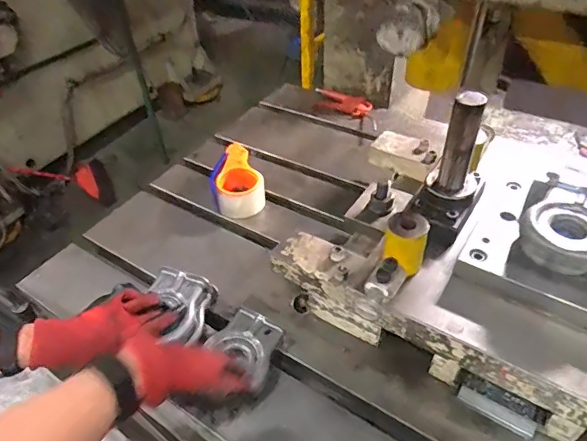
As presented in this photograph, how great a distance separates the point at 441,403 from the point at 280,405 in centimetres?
20.4

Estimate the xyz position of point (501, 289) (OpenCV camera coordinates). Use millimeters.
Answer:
(254, 85, 593)

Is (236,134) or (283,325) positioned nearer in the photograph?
(283,325)

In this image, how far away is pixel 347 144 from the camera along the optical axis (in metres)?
1.061

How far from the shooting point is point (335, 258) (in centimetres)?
66.3

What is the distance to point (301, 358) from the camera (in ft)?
2.107

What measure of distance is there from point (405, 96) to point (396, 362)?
2.405ft

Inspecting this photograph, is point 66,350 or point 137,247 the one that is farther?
point 137,247

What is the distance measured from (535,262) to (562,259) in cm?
2.9

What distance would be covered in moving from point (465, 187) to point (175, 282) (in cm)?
44.1

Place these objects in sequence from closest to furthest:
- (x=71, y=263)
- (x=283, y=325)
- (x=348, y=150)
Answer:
(x=283, y=325)
(x=71, y=263)
(x=348, y=150)

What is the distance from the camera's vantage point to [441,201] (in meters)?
0.682

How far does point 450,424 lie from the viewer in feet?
1.939

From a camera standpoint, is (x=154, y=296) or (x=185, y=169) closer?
(x=154, y=296)

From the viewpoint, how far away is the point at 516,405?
1.960 feet

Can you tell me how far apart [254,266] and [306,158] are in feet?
1.091

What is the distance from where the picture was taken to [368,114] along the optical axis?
110.5cm

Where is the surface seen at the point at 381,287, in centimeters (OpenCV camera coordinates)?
(10.6, 8.1, 57.5)

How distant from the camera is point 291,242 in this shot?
69.6 centimetres

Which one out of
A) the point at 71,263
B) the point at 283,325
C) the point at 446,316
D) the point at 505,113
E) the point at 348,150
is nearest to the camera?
the point at 446,316

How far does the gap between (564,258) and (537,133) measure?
1.080 meters

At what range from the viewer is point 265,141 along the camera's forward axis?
116.8cm

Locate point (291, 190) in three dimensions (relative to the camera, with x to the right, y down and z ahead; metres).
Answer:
(-0.004, -0.057, 0.901)
